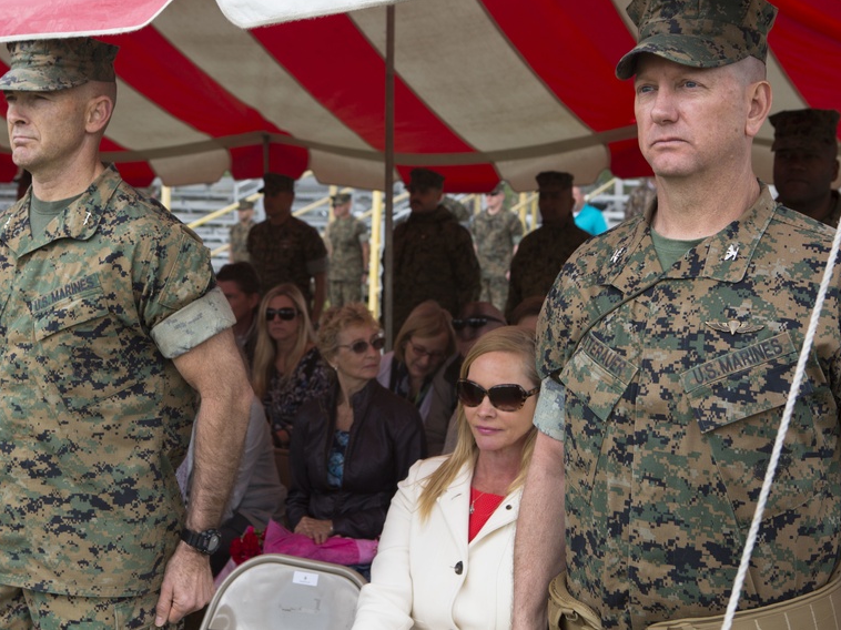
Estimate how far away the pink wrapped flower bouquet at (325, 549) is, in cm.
353.5
